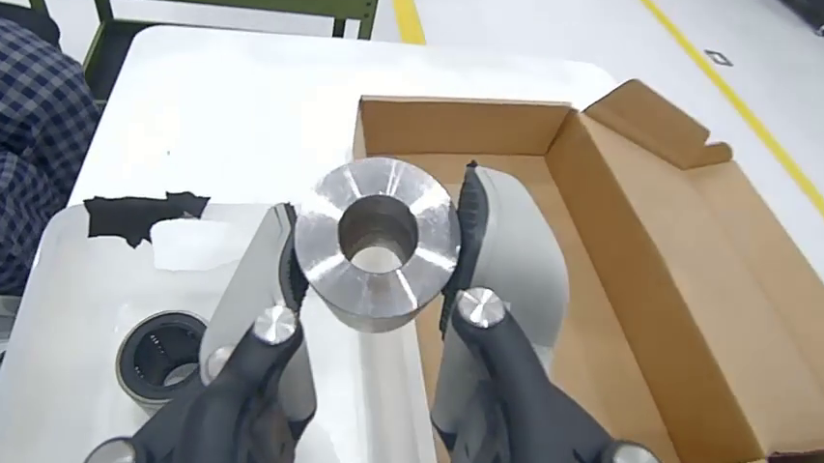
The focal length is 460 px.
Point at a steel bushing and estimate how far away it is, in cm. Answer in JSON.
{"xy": [371, 296], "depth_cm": 10.7}
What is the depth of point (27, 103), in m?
0.536
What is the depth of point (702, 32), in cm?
231.3
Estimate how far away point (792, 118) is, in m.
1.957
